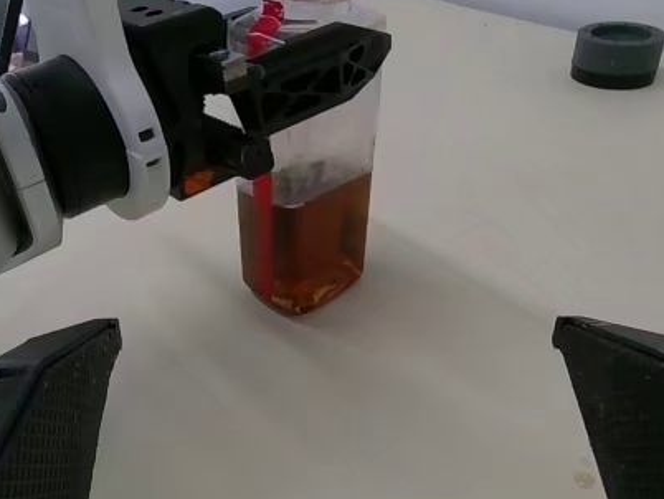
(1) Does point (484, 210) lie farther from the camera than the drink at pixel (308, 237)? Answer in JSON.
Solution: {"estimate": true}
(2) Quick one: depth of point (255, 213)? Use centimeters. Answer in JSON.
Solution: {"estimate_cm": 28.2}
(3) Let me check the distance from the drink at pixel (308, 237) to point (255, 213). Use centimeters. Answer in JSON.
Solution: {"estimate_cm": 2.5}
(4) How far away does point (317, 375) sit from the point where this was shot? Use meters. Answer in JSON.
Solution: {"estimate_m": 0.281}
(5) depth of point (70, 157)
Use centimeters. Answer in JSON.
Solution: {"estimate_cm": 18.6}
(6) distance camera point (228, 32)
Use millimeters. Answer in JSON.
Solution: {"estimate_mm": 221}
